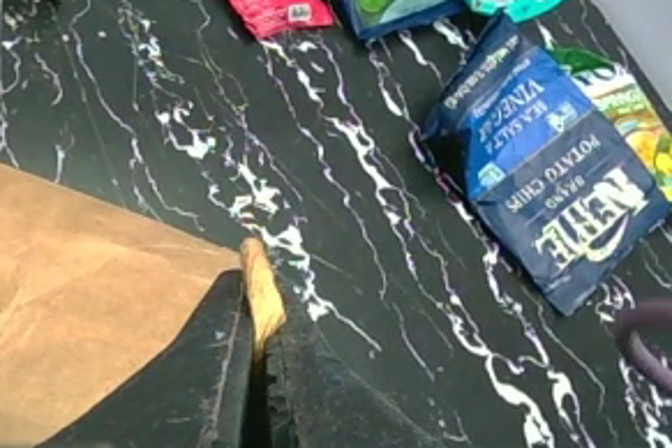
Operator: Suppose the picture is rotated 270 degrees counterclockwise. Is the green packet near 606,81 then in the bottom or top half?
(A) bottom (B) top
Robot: A
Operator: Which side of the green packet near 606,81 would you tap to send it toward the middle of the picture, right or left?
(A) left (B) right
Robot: B
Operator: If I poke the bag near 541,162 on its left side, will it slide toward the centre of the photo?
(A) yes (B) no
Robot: B
